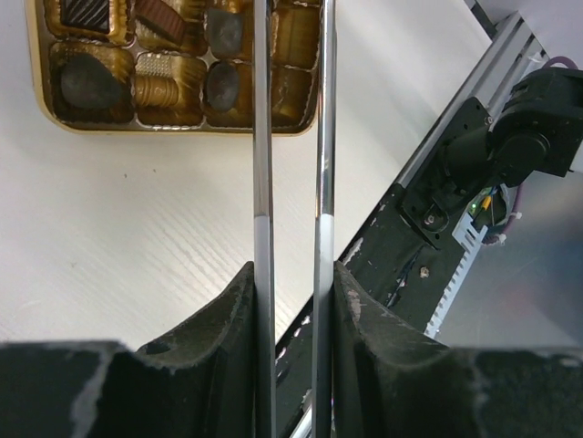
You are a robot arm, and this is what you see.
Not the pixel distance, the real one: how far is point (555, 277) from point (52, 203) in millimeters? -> 561 mm
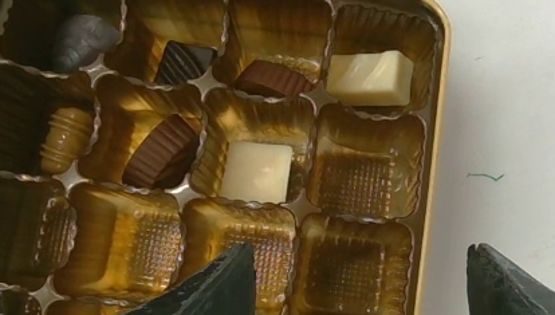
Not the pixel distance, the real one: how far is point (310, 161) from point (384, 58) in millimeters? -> 55 mm
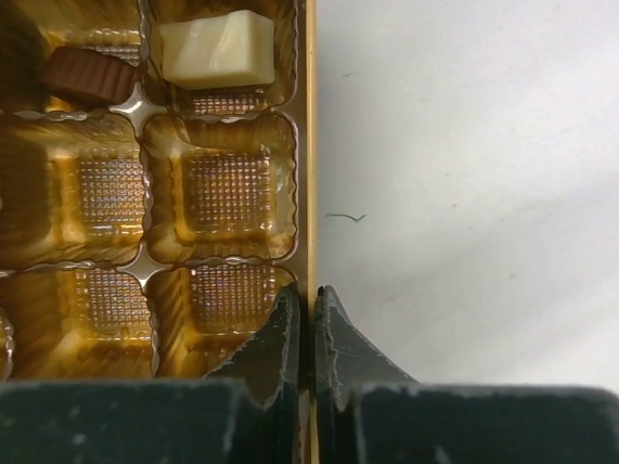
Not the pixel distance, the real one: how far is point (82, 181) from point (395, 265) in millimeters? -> 133 mm
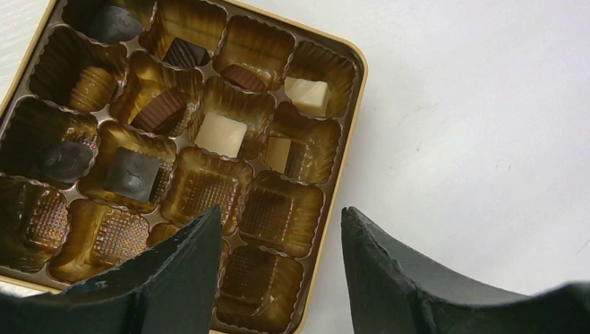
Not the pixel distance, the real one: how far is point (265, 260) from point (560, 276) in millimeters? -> 234 mm
